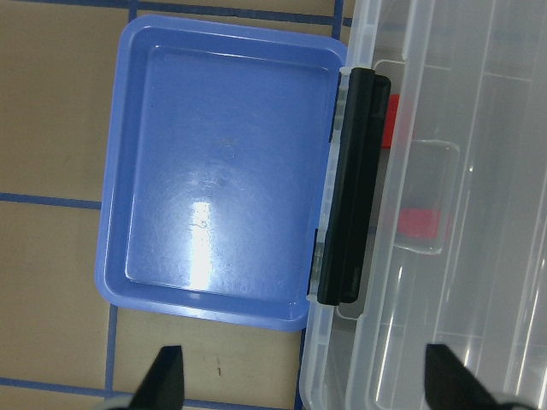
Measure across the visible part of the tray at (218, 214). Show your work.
Actual size ≈ 33.4 cm
Edges: (193, 317), (235, 25)
Size in pixels = √((235 − 193)² + (317 − 25)²) = 295 px
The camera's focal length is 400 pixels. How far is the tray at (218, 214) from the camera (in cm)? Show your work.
Distance = focal length × actual size ÷ size in pixels = 400 × 33.4 ÷ 295 = 45.3 cm
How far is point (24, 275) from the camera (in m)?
0.489
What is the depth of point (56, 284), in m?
0.489
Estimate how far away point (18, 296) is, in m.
0.491
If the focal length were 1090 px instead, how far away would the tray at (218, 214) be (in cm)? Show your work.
Distance = focal length × actual size ÷ size in pixels = 1090 × 33.4 ÷ 295 = 123.4 cm
